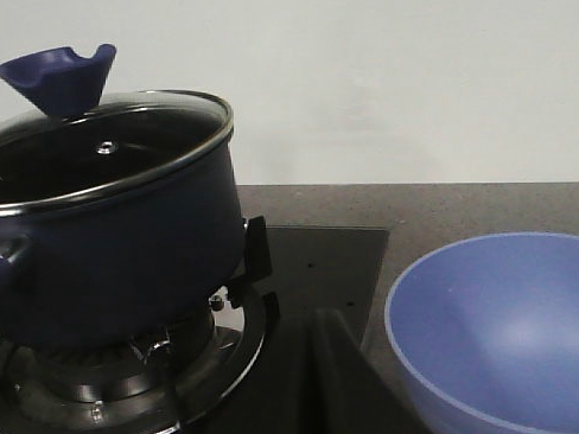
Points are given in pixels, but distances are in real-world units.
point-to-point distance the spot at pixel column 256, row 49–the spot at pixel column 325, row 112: 90mm.
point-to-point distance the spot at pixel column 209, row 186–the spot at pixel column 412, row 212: 259mm.
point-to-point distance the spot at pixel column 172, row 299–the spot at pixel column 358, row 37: 335mm.
